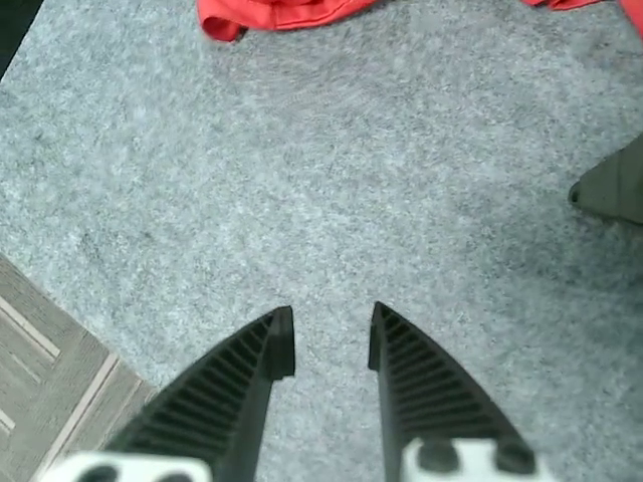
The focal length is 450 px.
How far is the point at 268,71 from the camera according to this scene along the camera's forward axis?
275mm

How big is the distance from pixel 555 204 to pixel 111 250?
0.881 feet

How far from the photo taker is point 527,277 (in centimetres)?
23.9

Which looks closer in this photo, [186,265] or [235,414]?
[235,414]

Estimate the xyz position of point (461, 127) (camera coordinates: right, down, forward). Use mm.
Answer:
(77, -63, 247)

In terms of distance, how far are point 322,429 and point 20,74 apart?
316 mm

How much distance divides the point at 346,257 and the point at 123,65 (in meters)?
0.194

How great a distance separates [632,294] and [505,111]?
0.112 m

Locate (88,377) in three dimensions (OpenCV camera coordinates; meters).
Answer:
(-0.546, 0.319, 1.077)

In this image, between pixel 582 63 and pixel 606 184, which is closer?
pixel 606 184

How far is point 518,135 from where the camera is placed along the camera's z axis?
24.0cm

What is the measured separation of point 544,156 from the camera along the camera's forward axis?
0.237 m

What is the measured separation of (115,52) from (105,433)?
40.09 inches

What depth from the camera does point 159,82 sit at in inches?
11.51

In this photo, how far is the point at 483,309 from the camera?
24.4 cm

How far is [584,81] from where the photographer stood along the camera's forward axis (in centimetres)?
23.2

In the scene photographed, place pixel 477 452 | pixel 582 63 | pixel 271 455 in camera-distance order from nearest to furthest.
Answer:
pixel 477 452, pixel 582 63, pixel 271 455

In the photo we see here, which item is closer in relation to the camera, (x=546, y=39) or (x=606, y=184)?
(x=606, y=184)

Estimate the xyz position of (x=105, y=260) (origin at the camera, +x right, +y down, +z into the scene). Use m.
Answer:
(-0.141, 0.012, 0.301)

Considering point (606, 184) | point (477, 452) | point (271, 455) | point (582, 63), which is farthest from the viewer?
point (271, 455)

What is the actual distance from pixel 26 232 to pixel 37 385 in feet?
3.238

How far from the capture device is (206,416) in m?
0.089

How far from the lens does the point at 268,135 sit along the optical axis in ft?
0.901
